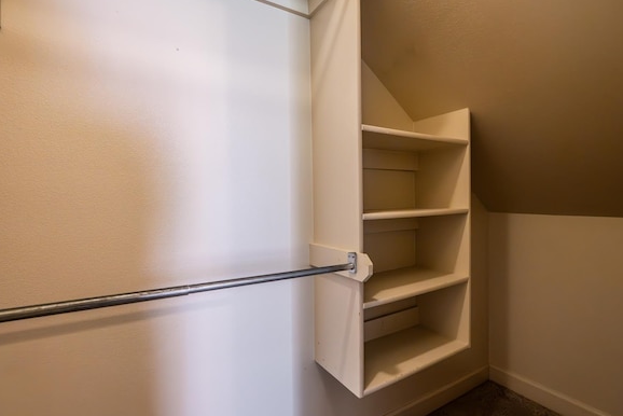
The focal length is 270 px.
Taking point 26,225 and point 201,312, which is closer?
point 26,225

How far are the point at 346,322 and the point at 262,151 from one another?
30.0 inches

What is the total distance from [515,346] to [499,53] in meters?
1.80

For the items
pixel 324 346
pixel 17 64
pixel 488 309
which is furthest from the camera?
pixel 488 309

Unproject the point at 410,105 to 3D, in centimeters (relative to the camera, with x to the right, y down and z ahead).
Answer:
(55, -58, 153)

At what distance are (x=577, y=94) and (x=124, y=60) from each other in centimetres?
167

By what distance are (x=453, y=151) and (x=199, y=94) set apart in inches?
48.6

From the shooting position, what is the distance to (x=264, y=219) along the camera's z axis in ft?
3.73

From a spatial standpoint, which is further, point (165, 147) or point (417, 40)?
point (417, 40)

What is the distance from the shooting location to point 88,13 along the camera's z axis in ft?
2.77

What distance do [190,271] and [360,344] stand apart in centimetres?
68

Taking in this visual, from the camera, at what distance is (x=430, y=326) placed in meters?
1.54

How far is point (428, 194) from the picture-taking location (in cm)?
155

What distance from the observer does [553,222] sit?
1.65 m

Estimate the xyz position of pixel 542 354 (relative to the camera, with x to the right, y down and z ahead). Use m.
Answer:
(1.44, 0.91, 1.71)

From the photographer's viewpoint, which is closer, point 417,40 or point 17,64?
point 17,64

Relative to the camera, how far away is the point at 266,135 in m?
1.13

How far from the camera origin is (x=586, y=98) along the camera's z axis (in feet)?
3.50

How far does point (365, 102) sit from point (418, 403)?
5.67ft

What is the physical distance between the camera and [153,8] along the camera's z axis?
0.93 meters

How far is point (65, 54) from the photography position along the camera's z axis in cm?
82

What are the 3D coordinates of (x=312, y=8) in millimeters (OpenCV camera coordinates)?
(2, -873, 1181)

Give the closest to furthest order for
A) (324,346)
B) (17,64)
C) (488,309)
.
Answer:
(17,64)
(324,346)
(488,309)
